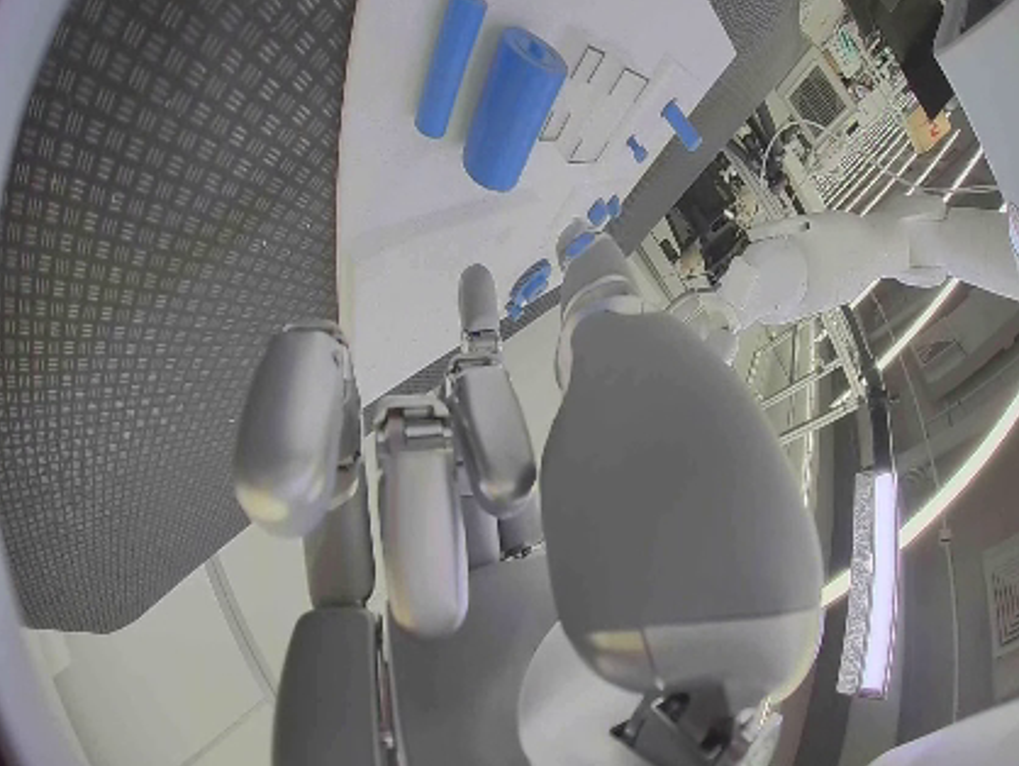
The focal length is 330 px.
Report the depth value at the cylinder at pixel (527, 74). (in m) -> 0.113
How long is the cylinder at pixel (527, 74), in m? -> 0.061
